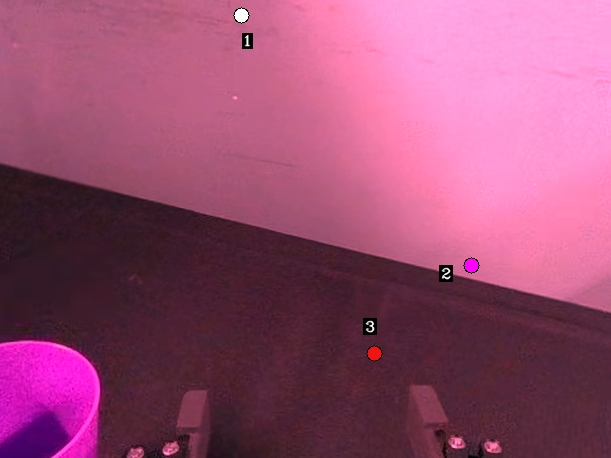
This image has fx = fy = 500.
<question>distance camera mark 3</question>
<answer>approx. 33 cm</answer>
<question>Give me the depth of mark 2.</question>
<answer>approx. 74 cm</answer>
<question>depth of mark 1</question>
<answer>approx. 67 cm</answer>
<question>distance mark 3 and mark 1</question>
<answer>approx. 52 cm</answer>
